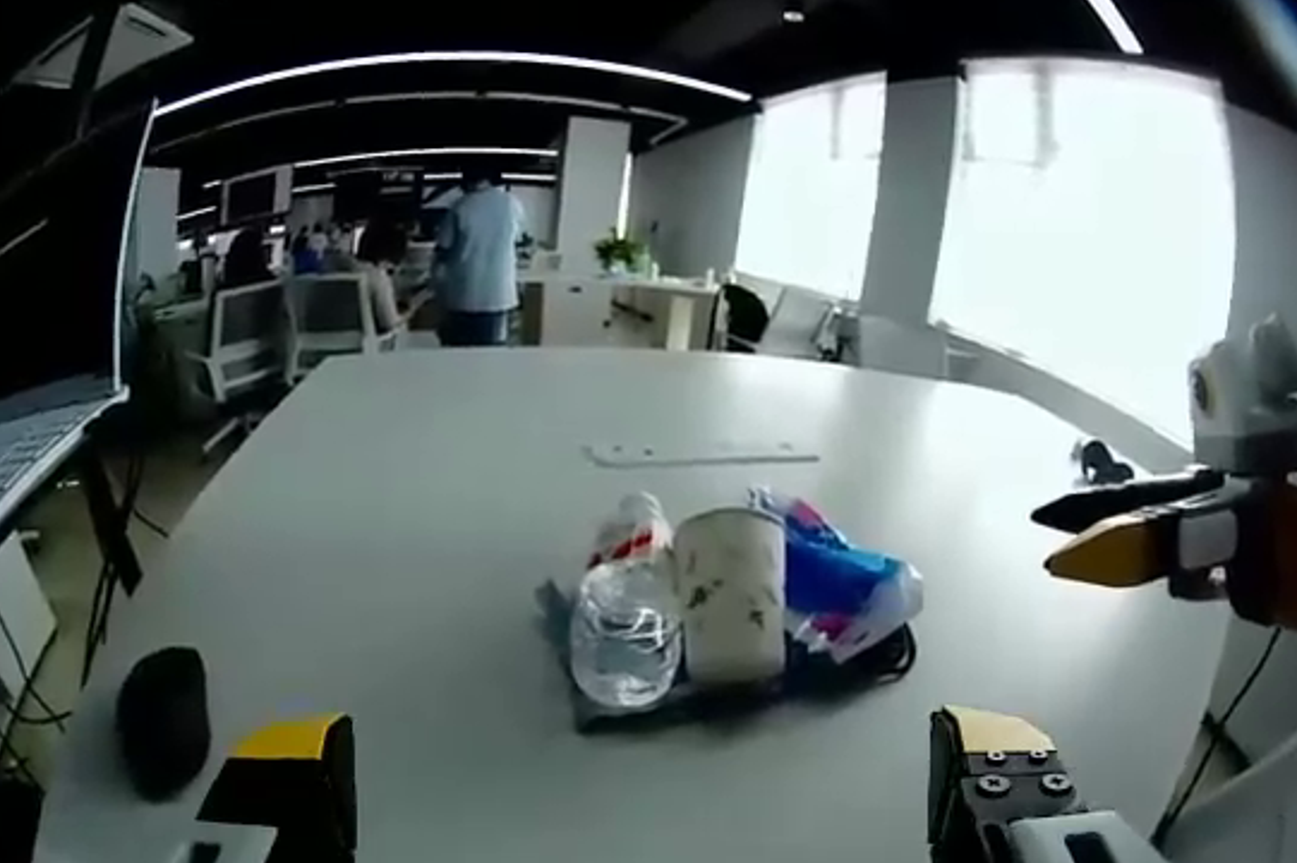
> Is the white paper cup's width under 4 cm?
no
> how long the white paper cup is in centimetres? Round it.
9 cm
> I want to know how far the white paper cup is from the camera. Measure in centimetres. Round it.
26 cm
